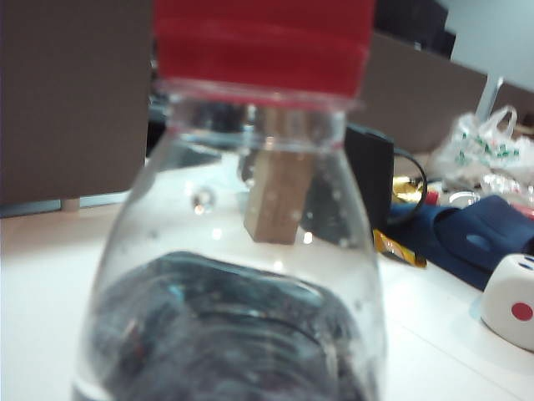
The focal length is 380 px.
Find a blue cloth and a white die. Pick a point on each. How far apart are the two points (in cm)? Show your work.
Blue cloth: at (466, 241), depth ~ 53.0 cm
White die: at (515, 301), depth ~ 41.4 cm
Offset across the image ~ 5.3 cm
Depth offset = 53.0 - 41.4 = 11.6 cm
Distance = sqrt(offset across the image**2 + depth offset**2) = sqrt(5.3**2 + 11.6**2) = 12.8 cm
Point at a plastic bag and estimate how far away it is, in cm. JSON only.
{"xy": [484, 149], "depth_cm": 108.0}
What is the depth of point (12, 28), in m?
0.40
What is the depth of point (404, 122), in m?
1.02
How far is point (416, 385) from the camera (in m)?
0.34
